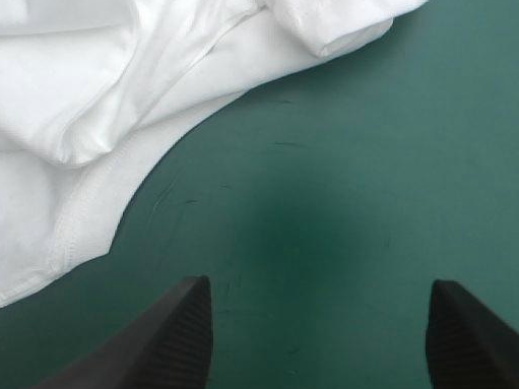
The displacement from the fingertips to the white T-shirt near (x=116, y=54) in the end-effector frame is 98 mm left, 45 mm up and 147 mm forward.
